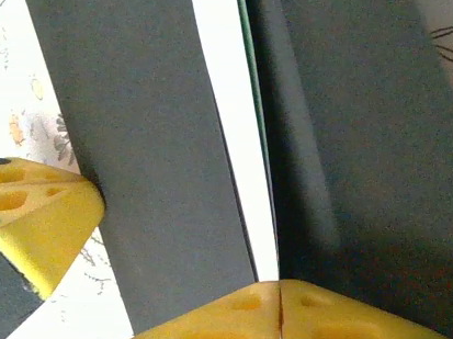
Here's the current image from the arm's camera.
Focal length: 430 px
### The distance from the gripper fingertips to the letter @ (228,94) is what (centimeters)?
4.7 centimeters from the fingertips.

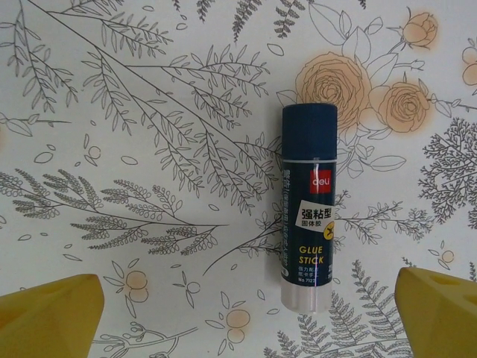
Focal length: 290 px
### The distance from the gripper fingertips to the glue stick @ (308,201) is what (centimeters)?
5.1 centimeters from the fingertips.

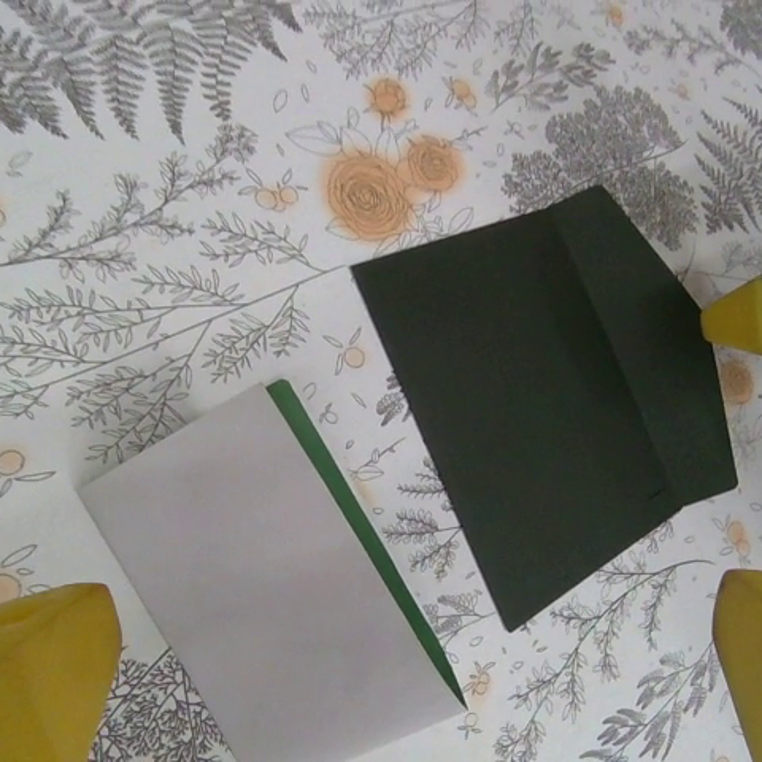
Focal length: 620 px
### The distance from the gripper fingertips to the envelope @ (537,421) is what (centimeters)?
21.3 centimeters from the fingertips.

